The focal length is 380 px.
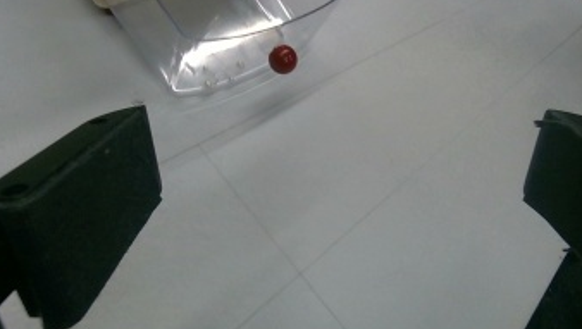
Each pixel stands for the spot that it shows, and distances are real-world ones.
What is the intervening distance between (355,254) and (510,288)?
10.2cm

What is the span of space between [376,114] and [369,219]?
8.3 centimetres

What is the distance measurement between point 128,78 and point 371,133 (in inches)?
6.18

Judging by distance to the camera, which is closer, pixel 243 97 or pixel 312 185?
pixel 312 185

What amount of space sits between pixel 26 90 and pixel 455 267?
0.260 meters

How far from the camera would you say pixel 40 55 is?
0.723ft

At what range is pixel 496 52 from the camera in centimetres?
34.7

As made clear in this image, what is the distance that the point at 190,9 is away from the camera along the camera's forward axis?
0.268 meters

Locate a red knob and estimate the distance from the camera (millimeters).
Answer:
(284, 55), 217 millimeters

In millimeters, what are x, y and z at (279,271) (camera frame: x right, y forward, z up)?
(-5, 192, -54)

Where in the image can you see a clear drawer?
(236, 21)

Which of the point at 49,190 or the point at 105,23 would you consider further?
the point at 105,23

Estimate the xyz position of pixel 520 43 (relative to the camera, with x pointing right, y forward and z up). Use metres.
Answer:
(0.239, 0.368, 0.125)

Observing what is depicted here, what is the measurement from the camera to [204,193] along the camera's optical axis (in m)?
0.204

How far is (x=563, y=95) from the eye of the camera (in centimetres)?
34.3

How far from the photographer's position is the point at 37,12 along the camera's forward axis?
235 millimetres

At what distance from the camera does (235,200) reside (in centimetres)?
20.6

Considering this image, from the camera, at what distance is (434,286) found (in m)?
0.208

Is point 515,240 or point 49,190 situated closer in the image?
point 49,190
